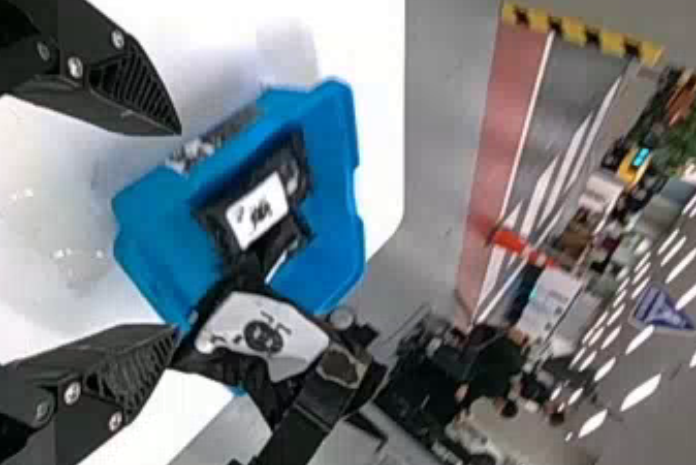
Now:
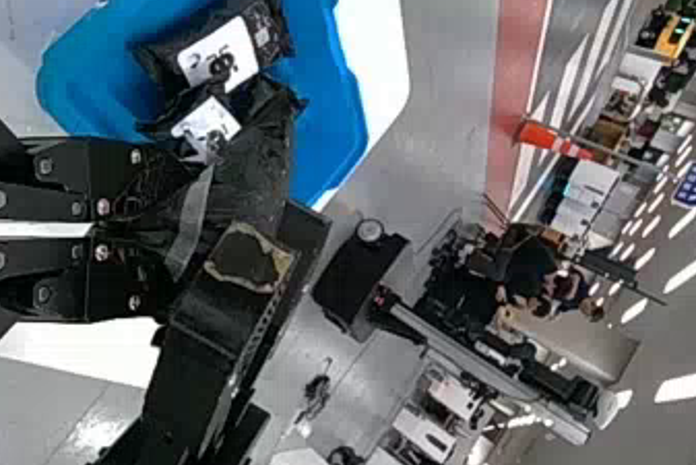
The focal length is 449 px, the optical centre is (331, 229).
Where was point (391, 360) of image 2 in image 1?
[348, 451]
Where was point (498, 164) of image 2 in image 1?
[471, 263]
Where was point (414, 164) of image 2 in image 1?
[391, 256]
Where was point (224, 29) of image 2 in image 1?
[262, 184]
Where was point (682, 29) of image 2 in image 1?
[641, 160]
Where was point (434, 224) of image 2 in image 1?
[405, 315]
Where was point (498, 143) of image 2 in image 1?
[473, 242]
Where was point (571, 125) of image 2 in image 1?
[540, 232]
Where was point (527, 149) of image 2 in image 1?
[499, 251]
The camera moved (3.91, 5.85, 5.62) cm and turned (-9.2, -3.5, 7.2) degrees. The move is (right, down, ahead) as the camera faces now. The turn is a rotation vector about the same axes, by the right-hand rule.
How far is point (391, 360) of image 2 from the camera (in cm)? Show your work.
Match in image 1: (348, 451)
Lens distortion: small
Corrected for the turn = (348, 451) rotated by (9.2, 3.5, -7.2) degrees = (395, 363)
Parallax in x = 395 - 391 = 4 px, too small to triangulate
Estimated depth ~ 463.3 cm
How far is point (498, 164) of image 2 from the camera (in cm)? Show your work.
Match in image 1: (471, 263)
Lens distortion: small
Corrected for the turn = (471, 263) rotated by (9.2, 3.5, -7.2) degrees = (501, 171)
Parallax in y = 171 - 164 = 7 px, too small to triangulate
Estimated depth ~ 448.3 cm
